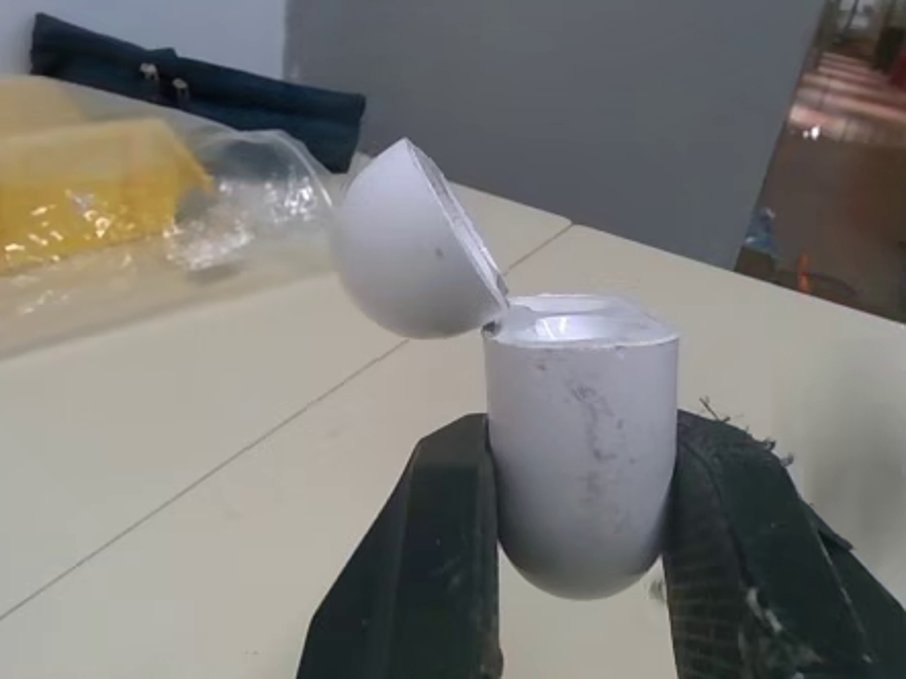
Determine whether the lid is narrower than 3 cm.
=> Yes.
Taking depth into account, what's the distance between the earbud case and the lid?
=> That's roughly 2.9 cm.
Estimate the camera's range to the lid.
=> Somewhere near 8.8 cm.
